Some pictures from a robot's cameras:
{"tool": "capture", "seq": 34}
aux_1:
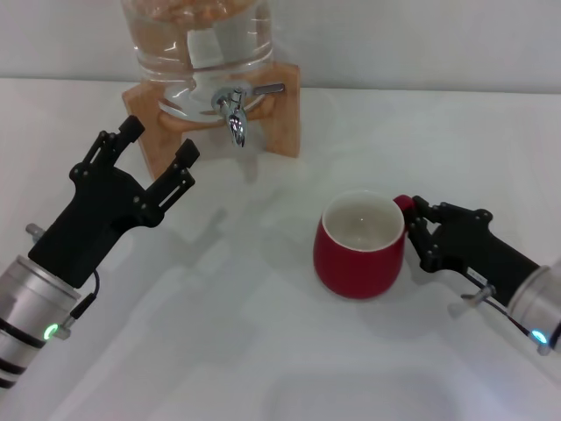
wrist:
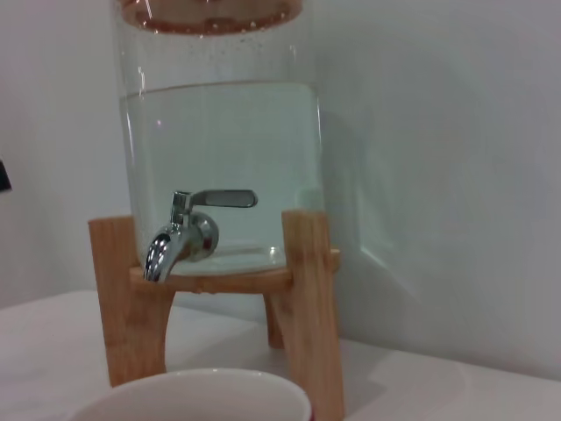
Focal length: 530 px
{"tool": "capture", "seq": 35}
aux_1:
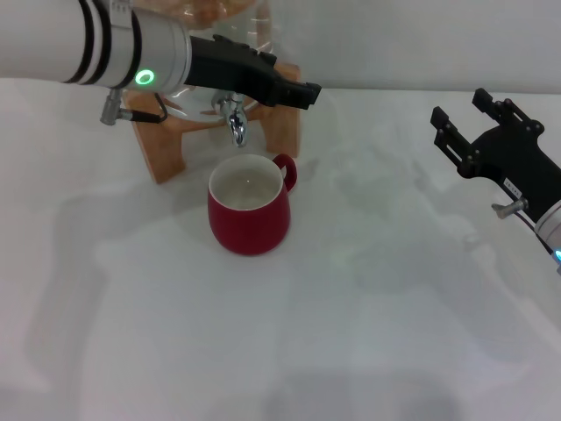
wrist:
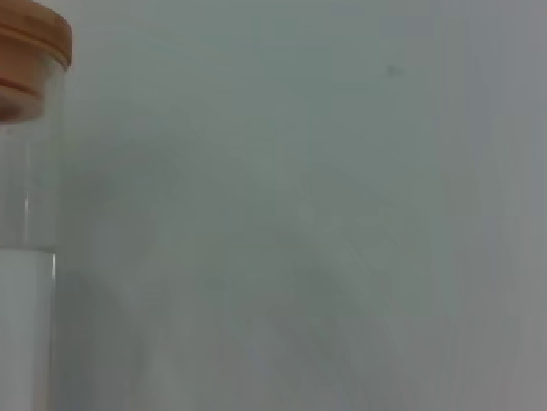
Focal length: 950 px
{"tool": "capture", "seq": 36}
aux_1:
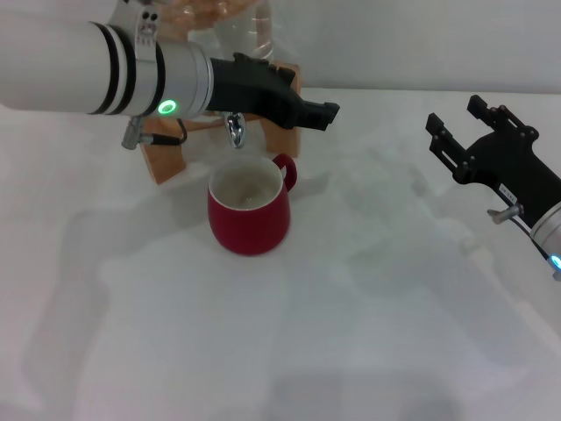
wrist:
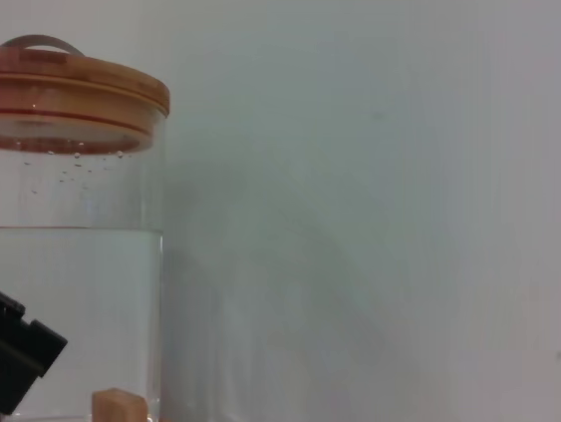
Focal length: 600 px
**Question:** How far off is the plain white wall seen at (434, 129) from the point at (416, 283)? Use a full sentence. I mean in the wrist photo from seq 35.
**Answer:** Taking depth into account, the point at (416, 283) and the plain white wall seen at (434, 129) are 6.6 cm apart.

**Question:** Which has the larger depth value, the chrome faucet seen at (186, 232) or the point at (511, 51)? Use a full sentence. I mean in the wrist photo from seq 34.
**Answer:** Between the chrome faucet seen at (186, 232) and the point at (511, 51), the one lying at greater depth is the point at (511, 51).

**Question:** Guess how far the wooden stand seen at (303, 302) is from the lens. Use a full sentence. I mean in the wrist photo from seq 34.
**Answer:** Relative to the camera, the wooden stand seen at (303, 302) sits at a depth of 36.0 cm.

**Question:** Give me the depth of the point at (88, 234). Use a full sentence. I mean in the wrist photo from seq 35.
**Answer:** The point at (88, 234) has a depth from the camera of 48.2 cm.

